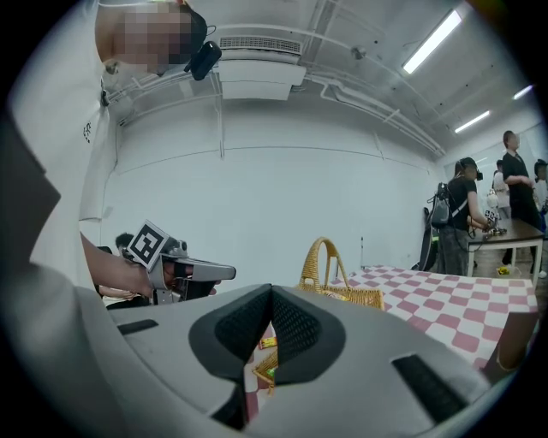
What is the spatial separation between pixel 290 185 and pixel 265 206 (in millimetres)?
381

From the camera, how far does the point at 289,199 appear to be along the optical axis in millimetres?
1382

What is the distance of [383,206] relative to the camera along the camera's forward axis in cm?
162.3

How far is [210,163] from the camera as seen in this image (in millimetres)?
1300

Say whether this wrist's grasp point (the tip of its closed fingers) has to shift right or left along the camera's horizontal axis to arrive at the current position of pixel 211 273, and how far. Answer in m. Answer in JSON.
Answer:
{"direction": "left", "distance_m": 0.099}

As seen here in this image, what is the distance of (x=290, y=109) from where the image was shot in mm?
1581

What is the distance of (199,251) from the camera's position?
1172mm

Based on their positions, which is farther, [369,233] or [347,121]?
[347,121]

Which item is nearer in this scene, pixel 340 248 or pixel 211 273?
pixel 211 273

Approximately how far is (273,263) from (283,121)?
5.888ft

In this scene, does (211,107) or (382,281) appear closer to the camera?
(382,281)

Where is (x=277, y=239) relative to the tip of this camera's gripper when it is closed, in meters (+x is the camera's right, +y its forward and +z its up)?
(0.043, 1.202, -0.183)

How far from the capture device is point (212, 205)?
125.0 centimetres

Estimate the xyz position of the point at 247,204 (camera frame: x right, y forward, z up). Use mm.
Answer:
(-280, 1304, 125)

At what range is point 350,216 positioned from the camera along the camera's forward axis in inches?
58.71

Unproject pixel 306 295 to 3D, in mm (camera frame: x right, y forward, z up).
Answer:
(24, 88, -60)

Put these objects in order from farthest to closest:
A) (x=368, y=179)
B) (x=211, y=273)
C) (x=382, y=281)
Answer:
(x=368, y=179) > (x=382, y=281) > (x=211, y=273)

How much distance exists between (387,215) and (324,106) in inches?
81.37

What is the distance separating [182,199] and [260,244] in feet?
3.155

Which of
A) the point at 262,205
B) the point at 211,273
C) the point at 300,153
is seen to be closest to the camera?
the point at 211,273

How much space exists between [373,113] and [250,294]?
2.751 meters

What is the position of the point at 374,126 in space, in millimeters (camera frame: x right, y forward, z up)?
(2055, 1915, 1867)

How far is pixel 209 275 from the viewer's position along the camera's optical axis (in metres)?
0.193

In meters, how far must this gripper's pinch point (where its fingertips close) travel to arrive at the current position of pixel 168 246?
0.193

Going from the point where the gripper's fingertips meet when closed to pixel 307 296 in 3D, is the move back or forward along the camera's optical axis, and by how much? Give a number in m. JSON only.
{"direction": "back", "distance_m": 0.021}

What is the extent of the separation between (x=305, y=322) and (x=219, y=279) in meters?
0.183

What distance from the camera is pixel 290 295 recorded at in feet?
0.288
